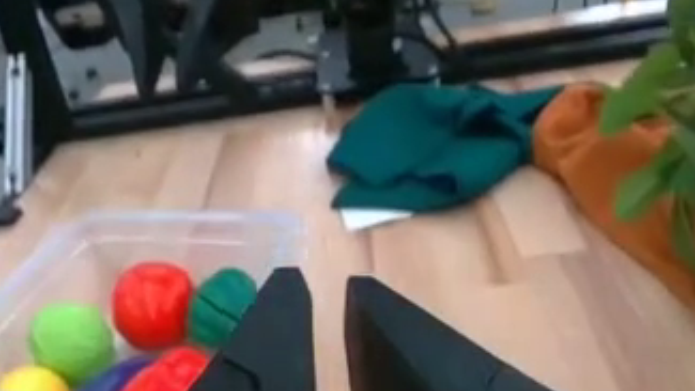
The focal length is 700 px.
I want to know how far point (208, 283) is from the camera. It's 39.4 centimetres away.
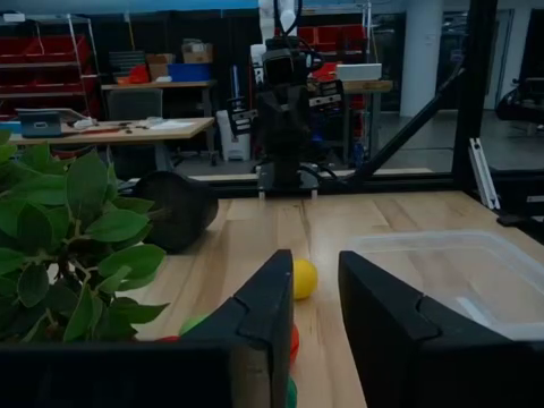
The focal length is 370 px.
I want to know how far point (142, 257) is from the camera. It's 26.6 centimetres away.
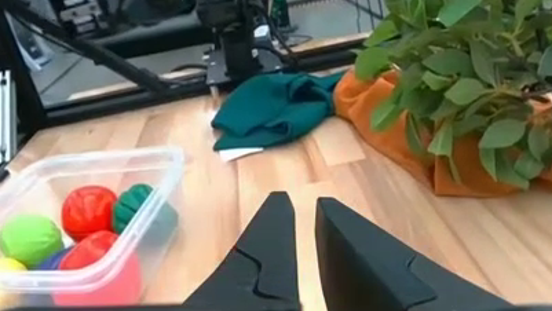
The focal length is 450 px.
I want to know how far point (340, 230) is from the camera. It's 8.7 centimetres away.
